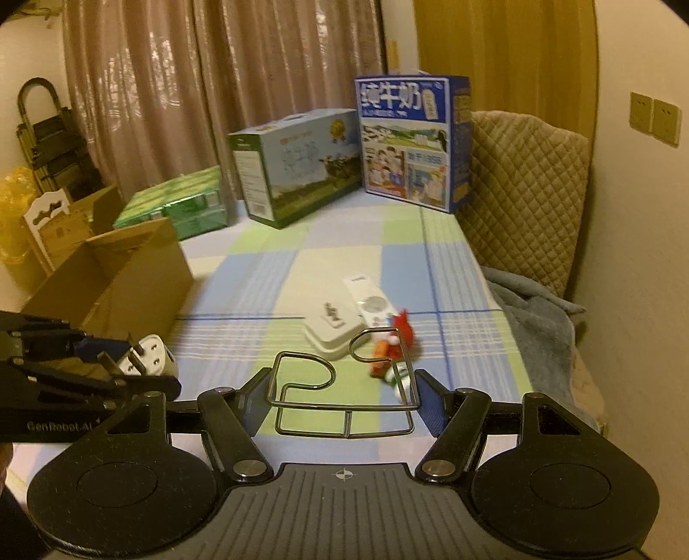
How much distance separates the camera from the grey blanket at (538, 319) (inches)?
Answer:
Maybe 25.4 inches.
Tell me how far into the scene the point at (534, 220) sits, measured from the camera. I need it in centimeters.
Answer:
The depth is 69.1 centimeters.
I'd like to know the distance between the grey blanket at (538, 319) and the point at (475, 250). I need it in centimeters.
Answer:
My estimate is 23.3 centimeters.
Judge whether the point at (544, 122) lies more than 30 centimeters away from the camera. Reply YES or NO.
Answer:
YES.
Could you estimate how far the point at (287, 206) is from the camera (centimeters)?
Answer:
It's 62.5 centimeters away.
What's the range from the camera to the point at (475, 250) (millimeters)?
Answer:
Roughly 753 millimeters.
